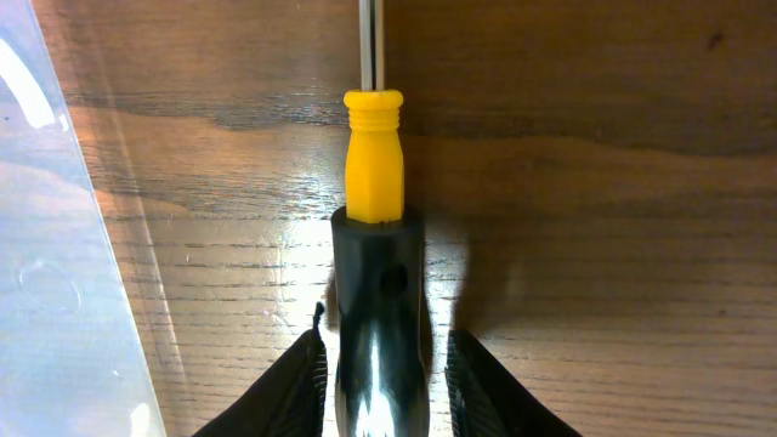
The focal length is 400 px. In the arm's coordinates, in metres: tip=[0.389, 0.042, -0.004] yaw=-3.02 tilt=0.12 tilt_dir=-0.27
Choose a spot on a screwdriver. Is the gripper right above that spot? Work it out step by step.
Screwdriver: at (381, 395)
Where the gripper would land: (384, 361)
Gap right in the picture ≈ 0.001 m
Gap up in the picture ≈ 0.002 m
Picture right, in the arm's axes = (cos(yaw), sin(yaw)) = (cos(-3.02), sin(-3.02)) = (-0.993, -0.121)
Picture up, in the arm's axes = (-sin(yaw), cos(yaw)) = (0.121, -0.993)
Move = gap right · picture right + gap up · picture up = 0.001 · (-0.993, -0.121) + 0.002 · (0.121, -0.993) = (-0.001, -0.002) m
New position = tip + move = (0.389, 0.042) + (-0.001, -0.002) = (0.388, 0.040) m
Distance to move = √((-0.001)² + (-0.002)²) = 0.002 m
Lined up (within 0.02 m)? 0.002 < 0.02, so yes
